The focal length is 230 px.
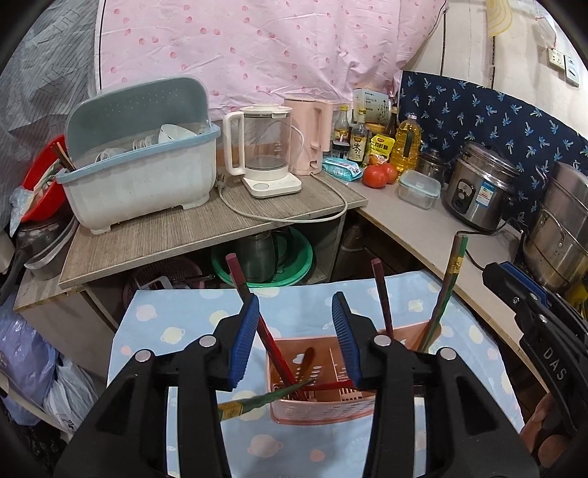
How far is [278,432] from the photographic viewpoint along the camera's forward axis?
212mm

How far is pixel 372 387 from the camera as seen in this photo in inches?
2.48

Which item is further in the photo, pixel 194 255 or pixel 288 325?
pixel 194 255

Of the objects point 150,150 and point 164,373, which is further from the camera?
point 150,150

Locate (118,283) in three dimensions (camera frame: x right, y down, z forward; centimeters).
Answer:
(-55.5, 14.0, 54.3)

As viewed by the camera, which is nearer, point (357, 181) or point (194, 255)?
point (194, 255)

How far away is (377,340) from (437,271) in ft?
1.551

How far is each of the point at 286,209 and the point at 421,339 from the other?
15.97 inches

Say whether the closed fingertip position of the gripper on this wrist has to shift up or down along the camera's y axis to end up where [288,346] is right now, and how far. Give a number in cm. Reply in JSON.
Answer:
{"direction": "down", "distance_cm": 6.5}

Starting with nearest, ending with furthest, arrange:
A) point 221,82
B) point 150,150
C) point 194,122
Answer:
point 150,150 → point 194,122 → point 221,82

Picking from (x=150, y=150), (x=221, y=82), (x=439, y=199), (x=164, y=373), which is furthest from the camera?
(x=439, y=199)

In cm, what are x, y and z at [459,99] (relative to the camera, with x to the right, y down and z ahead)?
(72.4, -61.0, 65.2)

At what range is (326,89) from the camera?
0.760 metres

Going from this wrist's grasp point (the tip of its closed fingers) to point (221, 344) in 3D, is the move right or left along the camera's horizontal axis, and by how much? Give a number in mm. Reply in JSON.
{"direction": "left", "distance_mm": 27}

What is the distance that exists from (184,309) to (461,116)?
1.189 meters

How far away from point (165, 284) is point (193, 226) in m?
0.348

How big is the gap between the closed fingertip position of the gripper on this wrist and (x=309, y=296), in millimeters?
292

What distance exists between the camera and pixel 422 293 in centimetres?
42.6

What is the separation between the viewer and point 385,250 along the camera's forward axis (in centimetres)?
70.8

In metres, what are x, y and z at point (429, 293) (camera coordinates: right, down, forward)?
(0.299, 0.120, 0.425)

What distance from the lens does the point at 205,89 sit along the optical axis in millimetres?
436

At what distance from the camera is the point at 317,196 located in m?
0.597

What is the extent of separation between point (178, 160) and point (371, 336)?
0.465 metres

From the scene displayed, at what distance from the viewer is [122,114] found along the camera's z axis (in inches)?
16.35

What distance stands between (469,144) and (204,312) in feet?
2.864

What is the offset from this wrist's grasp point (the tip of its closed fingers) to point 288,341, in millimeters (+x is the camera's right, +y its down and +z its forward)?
(-5, 57, 59)

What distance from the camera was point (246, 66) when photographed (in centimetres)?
56.1
